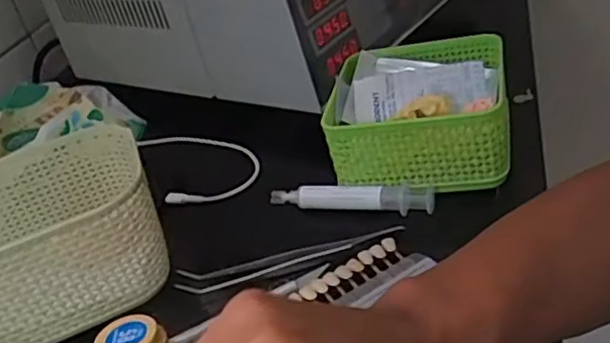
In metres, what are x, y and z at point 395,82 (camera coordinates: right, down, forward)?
(0.074, -0.072, 0.528)

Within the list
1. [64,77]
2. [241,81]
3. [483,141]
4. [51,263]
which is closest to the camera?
[51,263]

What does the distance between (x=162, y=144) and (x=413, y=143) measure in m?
0.27

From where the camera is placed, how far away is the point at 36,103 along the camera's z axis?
648 mm

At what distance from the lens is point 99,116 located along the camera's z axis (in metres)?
0.65

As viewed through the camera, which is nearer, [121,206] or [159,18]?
[121,206]

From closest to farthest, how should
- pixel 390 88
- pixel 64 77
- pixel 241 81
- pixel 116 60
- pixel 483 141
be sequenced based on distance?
pixel 483 141 < pixel 390 88 < pixel 241 81 < pixel 116 60 < pixel 64 77

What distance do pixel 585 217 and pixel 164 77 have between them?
469 millimetres

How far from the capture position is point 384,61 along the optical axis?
1.812ft

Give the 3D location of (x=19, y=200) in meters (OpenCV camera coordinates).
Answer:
(-0.206, 0.021, 0.473)

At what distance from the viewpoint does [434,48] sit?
54.7 cm

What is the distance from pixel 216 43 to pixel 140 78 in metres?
0.14

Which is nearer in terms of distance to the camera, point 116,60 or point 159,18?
point 159,18

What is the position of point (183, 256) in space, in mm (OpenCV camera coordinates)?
(-103, 72, 555)

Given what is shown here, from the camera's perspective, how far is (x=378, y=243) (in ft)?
1.32

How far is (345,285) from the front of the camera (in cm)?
38.5

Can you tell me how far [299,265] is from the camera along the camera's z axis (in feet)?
1.34

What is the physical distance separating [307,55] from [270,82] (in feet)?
0.17

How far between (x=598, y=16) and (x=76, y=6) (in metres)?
0.77

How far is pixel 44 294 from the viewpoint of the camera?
37.8cm

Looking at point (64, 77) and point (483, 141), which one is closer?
point (483, 141)

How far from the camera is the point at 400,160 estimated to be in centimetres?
47.0

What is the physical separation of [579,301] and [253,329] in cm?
17.9
